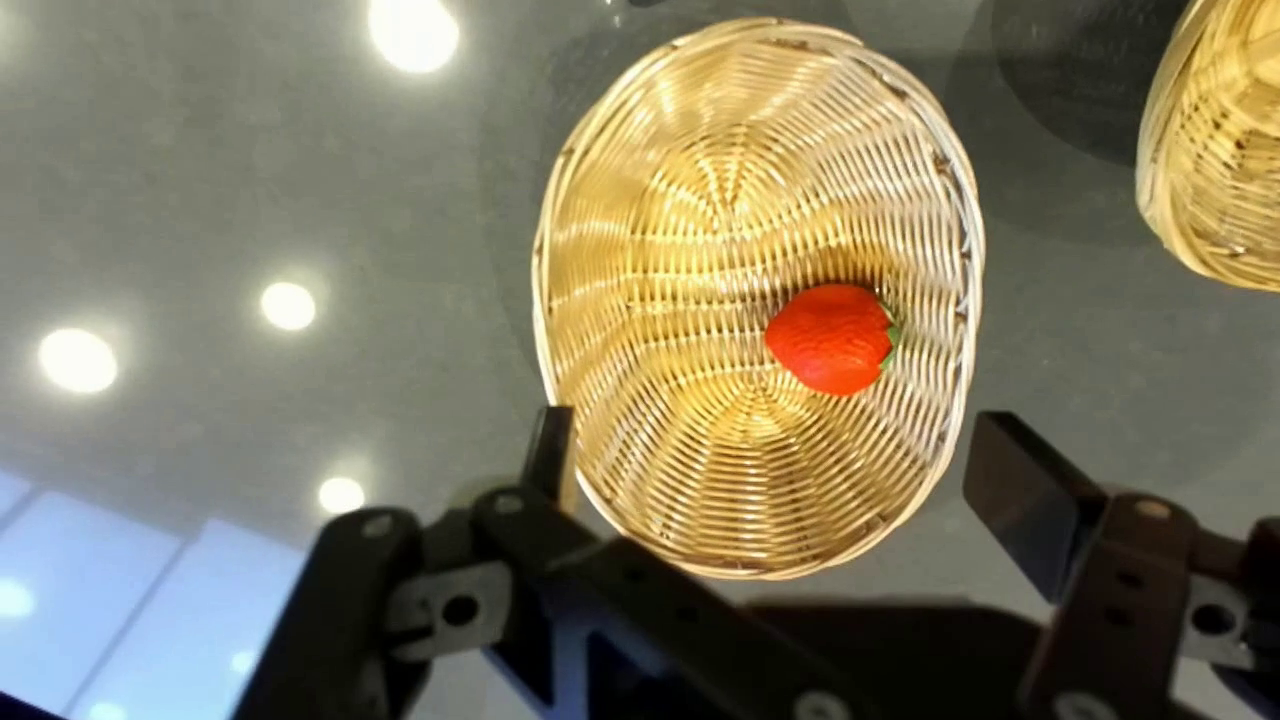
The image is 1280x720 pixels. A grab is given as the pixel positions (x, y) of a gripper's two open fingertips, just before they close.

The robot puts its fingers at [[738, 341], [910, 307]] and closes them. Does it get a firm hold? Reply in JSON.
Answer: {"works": false, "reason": "blocked"}

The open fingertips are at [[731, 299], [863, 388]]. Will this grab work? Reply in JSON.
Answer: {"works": true}

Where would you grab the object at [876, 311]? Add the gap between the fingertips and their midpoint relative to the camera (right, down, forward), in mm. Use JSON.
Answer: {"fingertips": [[816, 413], [838, 228]], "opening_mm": 86, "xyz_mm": [78, -14, 307]}

